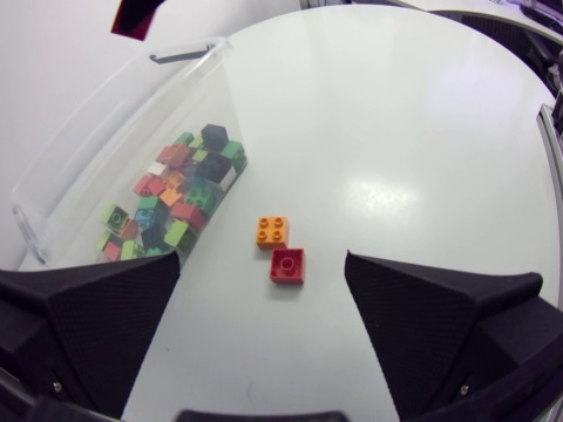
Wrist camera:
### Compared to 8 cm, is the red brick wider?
no

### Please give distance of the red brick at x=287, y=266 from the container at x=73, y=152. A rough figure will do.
It comes to 30 cm.

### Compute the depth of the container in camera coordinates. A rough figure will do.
It's roughly 29 cm from the lens.

